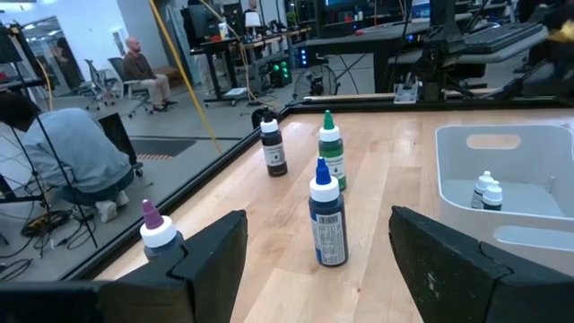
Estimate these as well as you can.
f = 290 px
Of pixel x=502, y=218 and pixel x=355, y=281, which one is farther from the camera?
pixel x=355, y=281
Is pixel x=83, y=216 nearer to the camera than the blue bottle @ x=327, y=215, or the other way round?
blue bottle @ x=327, y=215
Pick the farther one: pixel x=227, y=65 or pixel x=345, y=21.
pixel x=227, y=65
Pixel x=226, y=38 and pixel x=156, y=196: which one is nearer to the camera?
pixel x=156, y=196
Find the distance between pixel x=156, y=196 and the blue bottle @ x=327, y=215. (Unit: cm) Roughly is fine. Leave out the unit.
219
